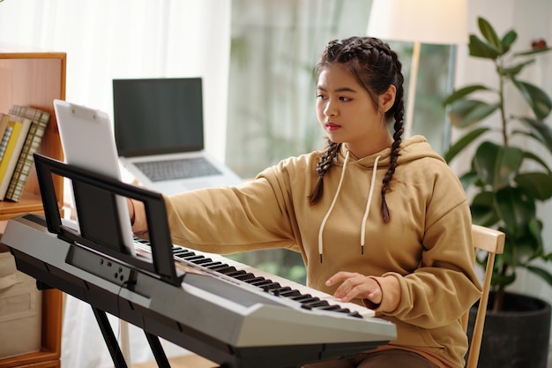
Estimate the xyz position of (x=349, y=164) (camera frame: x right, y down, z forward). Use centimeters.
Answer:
(17, -4, 190)

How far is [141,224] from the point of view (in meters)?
1.73

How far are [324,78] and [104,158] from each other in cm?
56

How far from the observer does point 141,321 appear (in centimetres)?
150

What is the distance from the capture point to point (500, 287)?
129 inches

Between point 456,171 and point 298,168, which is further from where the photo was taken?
point 456,171

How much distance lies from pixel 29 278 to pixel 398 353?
108 cm

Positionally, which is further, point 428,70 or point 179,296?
point 428,70

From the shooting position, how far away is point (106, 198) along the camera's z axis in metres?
1.48

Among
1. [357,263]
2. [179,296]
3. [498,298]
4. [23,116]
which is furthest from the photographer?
[498,298]

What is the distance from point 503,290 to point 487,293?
1348 millimetres

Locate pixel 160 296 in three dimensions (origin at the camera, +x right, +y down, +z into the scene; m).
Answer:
(-0.19, 0.19, 1.41)

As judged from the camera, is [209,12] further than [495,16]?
No

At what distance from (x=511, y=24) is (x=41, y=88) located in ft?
7.36

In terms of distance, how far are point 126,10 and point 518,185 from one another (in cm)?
161

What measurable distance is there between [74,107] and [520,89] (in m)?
2.13

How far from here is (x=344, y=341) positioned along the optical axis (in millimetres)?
1406

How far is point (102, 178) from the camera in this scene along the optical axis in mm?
1437

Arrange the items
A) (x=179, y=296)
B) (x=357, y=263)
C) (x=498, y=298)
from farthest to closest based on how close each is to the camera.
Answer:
(x=498, y=298), (x=357, y=263), (x=179, y=296)

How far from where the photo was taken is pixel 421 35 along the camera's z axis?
3.02 metres

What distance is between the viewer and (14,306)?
2279 millimetres

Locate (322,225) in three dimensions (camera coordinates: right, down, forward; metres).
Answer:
(0.10, 0.09, 1.84)

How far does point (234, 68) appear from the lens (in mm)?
3406
